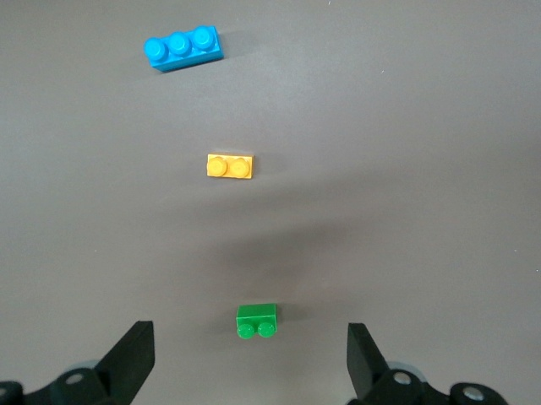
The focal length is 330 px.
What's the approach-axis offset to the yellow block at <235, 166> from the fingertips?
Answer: Estimated 12.0 inches.
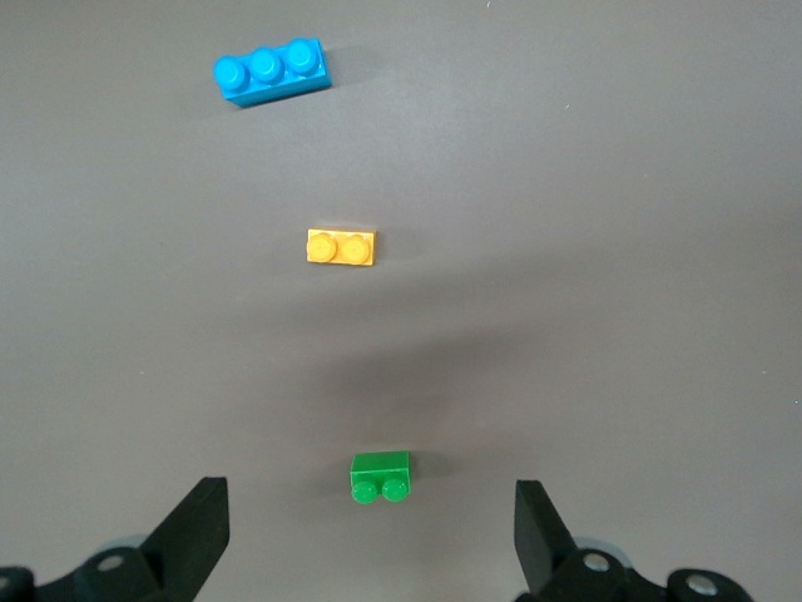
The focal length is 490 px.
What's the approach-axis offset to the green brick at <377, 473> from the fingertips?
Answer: Estimated 13.4 inches.
